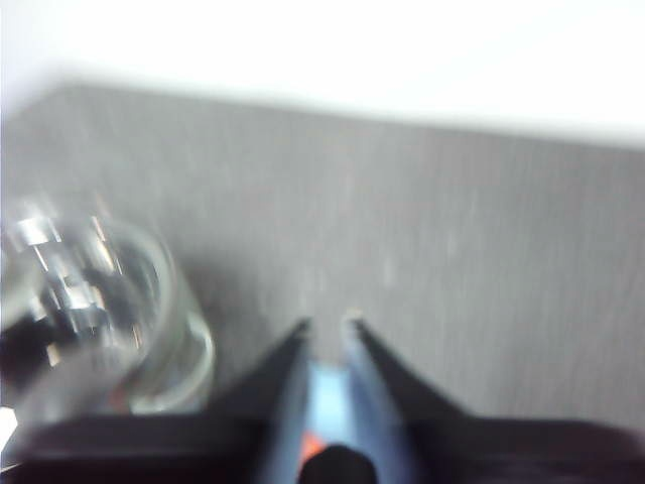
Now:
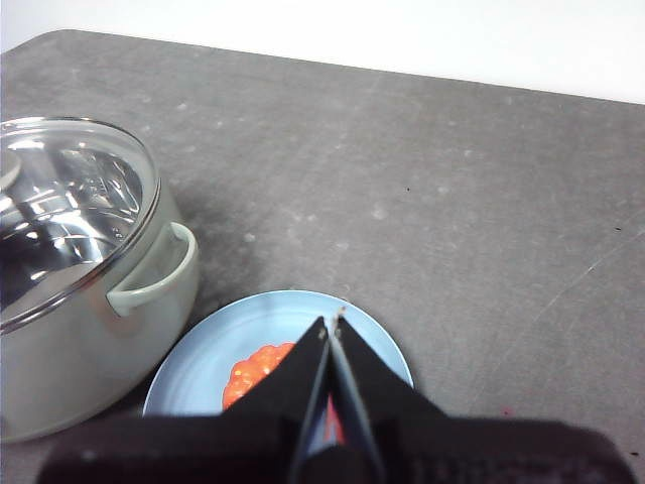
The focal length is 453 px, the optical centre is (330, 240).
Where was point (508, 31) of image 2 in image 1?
[509, 82]
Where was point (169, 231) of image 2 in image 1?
[187, 332]
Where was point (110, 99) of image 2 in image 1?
[121, 161]
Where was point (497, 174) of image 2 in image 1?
[505, 231]
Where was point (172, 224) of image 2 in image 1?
[189, 326]
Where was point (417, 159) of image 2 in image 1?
[425, 217]
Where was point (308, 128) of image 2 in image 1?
[316, 186]
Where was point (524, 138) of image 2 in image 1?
[530, 190]
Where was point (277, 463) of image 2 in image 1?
on the gripper
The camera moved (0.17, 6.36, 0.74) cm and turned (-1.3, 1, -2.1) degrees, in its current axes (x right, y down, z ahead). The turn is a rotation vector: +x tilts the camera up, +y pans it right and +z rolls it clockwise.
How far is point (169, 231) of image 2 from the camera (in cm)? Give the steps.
Match in image 1: (187, 332)
Lens distortion: small
Corrected for the turn = (187, 332) rotated by (1.3, -1, 2.1) degrees = (176, 316)
Disparity in y = 316 - 231 = 85 px
Pixels from centre = 316 - 240 = 76 px
Depth = (focal length * move down - pixels from centre * move ahead) / disparity = (453 * 6.36 - 76 * 0.74) / 85 = (2881.08 - 56.24) / 85 = 2824.84 / 85 = 33.2 cm
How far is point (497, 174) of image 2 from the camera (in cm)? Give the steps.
Match in image 1: (505, 231)
Lens distortion: small
Corrected for the turn = (505, 231) rotated by (1.3, -1, 2.1) degrees = (496, 227)
Disparity in y = 227 - 174 = 53 px
Pixels from centre = 227 - 240 = -13 px
Depth = (focal length * move down - pixels from centre * move ahead) / disparity = (453 * 6.36 - (-13) * 0.74) / 53 = (2881.08 - (-9.62)) / 53 = 2890.7 / 53 = 54.5 cm
